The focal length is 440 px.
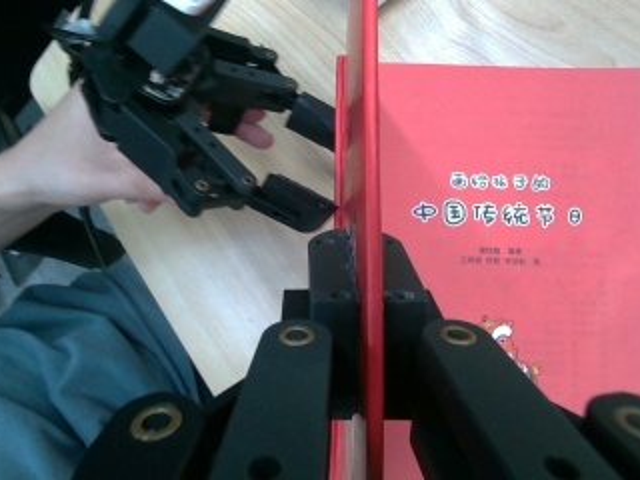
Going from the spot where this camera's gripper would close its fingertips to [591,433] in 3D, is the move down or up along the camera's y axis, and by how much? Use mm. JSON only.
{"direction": "down", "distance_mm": 18}

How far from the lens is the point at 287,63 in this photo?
1.130 feet

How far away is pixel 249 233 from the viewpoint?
0.343m

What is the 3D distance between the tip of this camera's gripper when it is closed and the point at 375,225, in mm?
36

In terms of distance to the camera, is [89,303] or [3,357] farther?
[89,303]

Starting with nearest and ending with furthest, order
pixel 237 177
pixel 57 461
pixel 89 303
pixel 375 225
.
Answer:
pixel 375 225
pixel 237 177
pixel 57 461
pixel 89 303

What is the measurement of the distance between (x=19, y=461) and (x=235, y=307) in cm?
17.1

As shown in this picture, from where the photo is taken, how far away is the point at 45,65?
459 millimetres

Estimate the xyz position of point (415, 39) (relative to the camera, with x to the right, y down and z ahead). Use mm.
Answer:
(67, -142, 306)

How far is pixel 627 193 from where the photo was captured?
248mm

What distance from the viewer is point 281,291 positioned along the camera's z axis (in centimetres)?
32.7

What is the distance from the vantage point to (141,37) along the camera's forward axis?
0.598 ft

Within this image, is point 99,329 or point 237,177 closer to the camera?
point 237,177

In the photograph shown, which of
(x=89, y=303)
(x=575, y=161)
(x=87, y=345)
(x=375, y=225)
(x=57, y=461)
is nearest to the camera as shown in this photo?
(x=375, y=225)

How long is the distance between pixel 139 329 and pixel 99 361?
7.0cm

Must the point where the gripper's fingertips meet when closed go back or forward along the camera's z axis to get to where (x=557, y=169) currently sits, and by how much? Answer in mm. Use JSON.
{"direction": "forward", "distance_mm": 147}

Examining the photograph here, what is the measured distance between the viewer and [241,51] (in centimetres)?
24.5

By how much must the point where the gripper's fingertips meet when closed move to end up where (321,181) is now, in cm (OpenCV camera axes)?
(-0.7, -5.0, 21.2)

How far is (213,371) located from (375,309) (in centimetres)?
30.1

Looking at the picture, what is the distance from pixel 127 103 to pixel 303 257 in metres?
0.167

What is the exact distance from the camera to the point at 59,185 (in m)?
0.255

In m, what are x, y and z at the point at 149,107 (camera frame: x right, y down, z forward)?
(-0.079, -0.062, 0.200)

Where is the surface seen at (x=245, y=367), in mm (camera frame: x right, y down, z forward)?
(-57, 98, 333)

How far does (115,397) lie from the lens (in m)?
0.315

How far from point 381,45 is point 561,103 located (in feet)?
0.434

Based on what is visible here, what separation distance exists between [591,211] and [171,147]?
23.3cm
